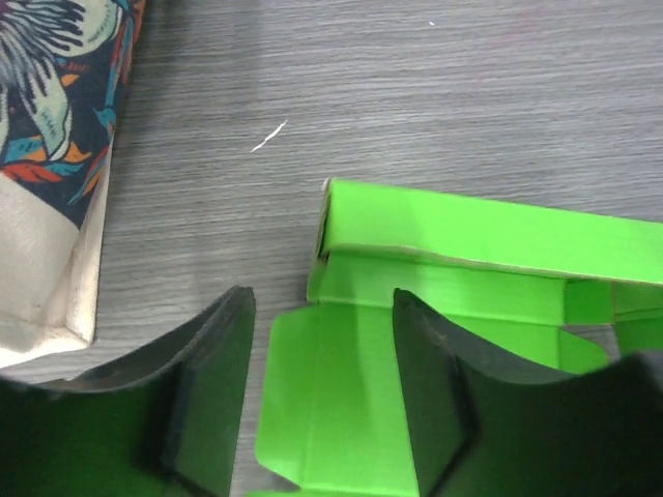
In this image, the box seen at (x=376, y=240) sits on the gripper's right.
